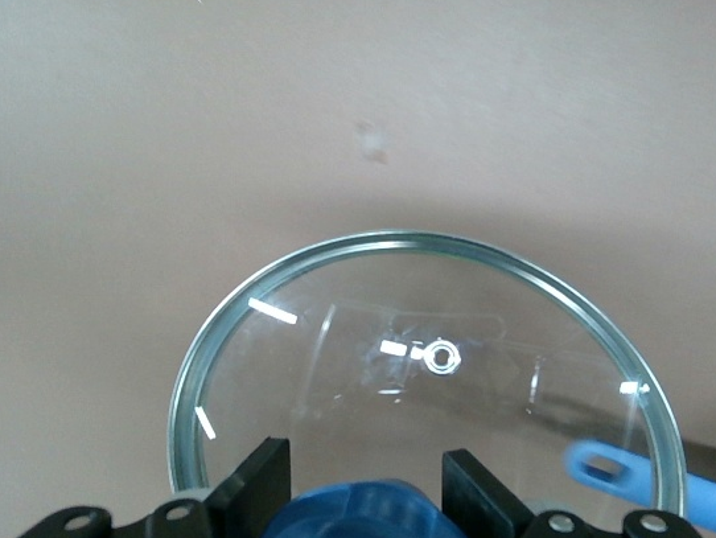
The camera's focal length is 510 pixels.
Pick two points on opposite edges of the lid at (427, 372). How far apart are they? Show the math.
True span ≈ 25.2 cm
Endpoints: (190, 351), (661, 393)
Span in pixels = √((661 − 190)² + (393 − 351)²) = 473 px
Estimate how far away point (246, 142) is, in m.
0.386
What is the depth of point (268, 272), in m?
0.284
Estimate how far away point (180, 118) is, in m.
0.389
